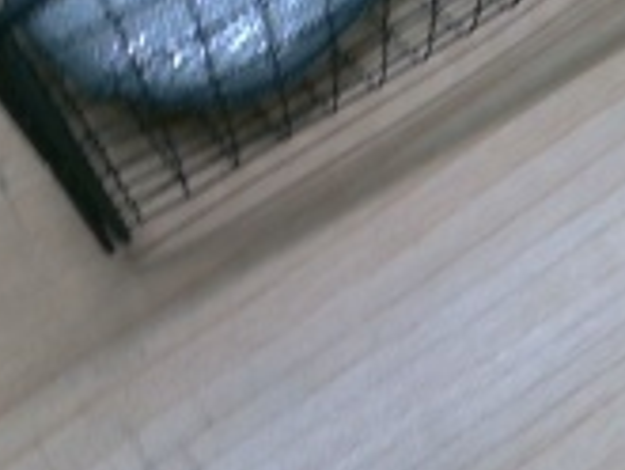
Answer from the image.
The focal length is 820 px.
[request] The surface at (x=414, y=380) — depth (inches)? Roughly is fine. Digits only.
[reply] 7
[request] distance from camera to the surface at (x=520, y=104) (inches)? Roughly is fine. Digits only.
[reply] 8
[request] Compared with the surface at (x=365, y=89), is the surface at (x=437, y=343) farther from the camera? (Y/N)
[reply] N
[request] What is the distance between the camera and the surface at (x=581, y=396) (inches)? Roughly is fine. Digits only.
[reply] 7
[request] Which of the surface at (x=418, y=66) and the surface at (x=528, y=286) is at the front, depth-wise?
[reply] surface at (x=528, y=286)
